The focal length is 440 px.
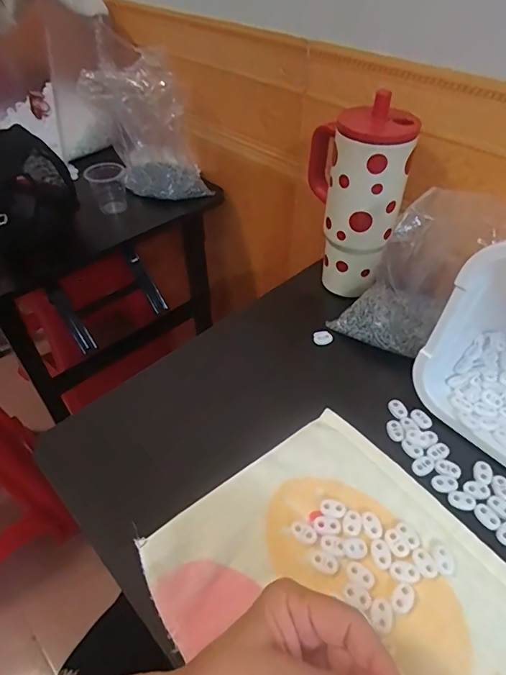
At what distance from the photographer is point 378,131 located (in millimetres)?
463

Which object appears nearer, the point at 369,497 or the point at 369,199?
the point at 369,497

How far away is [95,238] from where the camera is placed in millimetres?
678

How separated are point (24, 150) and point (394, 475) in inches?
30.15

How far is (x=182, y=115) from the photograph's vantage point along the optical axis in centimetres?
74.5

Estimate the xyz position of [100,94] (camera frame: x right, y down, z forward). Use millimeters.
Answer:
(-250, -397, 714)

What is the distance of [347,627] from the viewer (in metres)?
0.239

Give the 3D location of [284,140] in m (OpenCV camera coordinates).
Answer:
(0.048, -0.299, 0.664)

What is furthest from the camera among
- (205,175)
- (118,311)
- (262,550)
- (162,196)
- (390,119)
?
(118,311)

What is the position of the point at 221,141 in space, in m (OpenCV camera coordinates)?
(-0.060, -0.379, 0.844)

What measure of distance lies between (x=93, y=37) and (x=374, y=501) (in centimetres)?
94.9

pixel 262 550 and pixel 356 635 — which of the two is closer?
pixel 356 635

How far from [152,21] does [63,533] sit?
115.0cm

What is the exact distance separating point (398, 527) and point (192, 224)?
0.613m

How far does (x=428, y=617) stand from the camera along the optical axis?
0.321 meters

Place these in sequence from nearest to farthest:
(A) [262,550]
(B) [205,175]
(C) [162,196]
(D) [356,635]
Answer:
(D) [356,635] → (A) [262,550] → (C) [162,196] → (B) [205,175]

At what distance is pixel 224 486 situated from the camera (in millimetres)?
395

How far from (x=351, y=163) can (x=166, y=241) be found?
0.916 m

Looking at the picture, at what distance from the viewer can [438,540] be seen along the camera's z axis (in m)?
0.358

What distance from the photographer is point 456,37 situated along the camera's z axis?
70.6 cm

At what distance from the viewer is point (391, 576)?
0.338 meters

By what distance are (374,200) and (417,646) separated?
408 mm

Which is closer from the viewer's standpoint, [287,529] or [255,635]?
[255,635]
